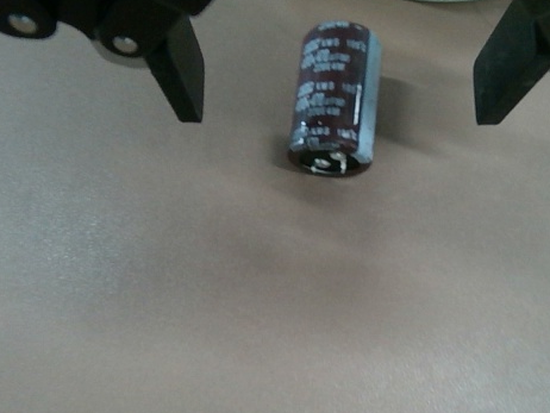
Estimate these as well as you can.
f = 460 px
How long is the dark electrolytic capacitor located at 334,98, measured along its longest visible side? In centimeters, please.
Around 5.4 centimetres.
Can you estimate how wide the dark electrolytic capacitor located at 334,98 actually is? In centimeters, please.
Around 2.9 centimetres.
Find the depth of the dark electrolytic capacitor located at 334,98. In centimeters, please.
Around 15.4 centimetres.
